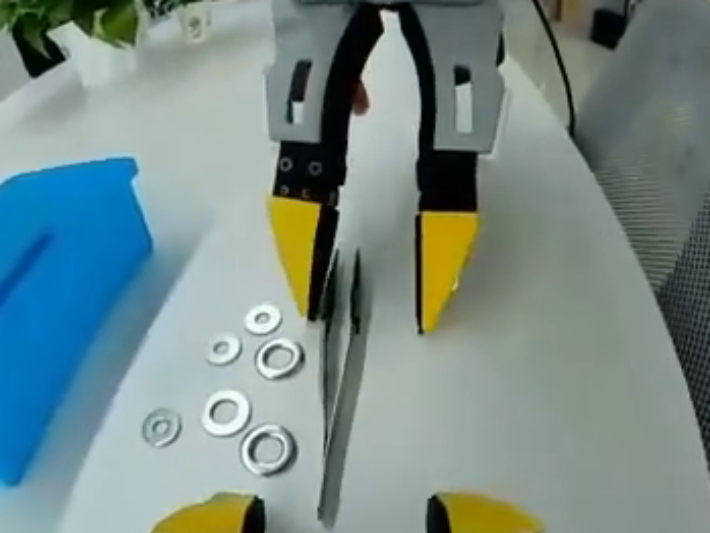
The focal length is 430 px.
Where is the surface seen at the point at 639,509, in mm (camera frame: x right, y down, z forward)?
(99, 80, 105)

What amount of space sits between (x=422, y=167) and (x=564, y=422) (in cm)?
10.6

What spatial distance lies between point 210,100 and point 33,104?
517mm

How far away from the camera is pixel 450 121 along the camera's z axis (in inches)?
5.77

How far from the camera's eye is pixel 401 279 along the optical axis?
19.4 cm

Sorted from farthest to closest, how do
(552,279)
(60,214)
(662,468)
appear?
(60,214), (552,279), (662,468)

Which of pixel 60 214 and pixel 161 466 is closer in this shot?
pixel 161 466

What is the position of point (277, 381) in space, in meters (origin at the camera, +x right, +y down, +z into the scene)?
(-0.029, 0.043, 0.156)

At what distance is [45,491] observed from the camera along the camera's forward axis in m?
0.117

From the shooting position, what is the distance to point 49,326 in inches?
5.74

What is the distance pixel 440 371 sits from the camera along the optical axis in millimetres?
156

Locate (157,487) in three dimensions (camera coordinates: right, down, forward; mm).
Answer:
(-68, 75, 123)

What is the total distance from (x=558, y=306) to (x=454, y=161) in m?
0.082

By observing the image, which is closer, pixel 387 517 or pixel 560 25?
pixel 387 517

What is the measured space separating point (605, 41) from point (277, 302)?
5.627m

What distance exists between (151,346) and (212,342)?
0.029 m

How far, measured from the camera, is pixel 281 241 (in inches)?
6.54

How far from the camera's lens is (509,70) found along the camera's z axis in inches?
17.63

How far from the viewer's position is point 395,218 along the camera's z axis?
0.750 feet

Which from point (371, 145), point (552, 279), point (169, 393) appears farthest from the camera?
point (371, 145)

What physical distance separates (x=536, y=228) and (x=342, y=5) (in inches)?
5.87

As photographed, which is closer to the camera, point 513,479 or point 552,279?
point 513,479

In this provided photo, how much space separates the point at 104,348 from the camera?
17.0cm
